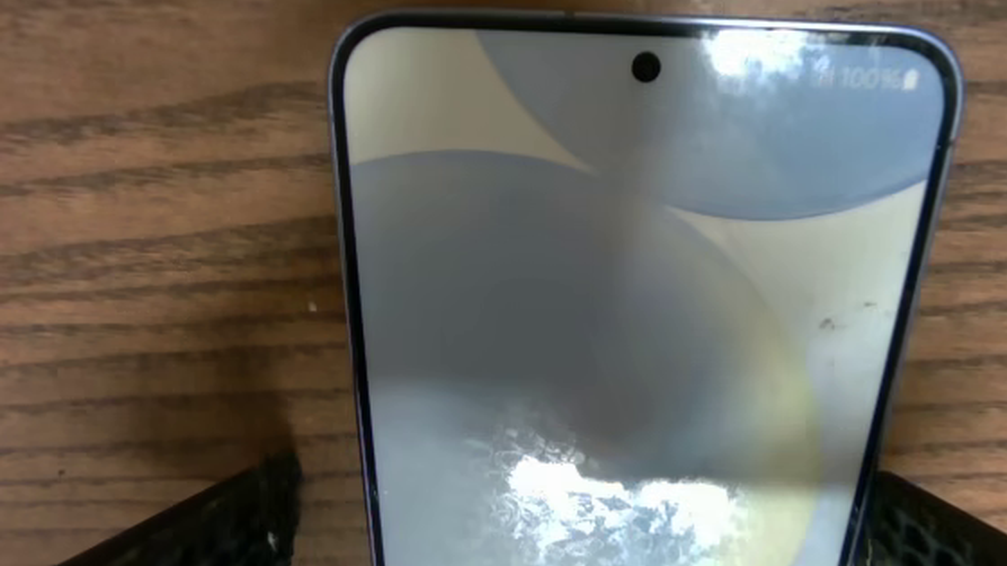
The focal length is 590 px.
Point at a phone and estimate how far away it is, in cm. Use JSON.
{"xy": [641, 187], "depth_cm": 7.2}
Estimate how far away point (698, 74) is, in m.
0.068
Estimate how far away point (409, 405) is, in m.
0.083
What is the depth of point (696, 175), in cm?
7.2
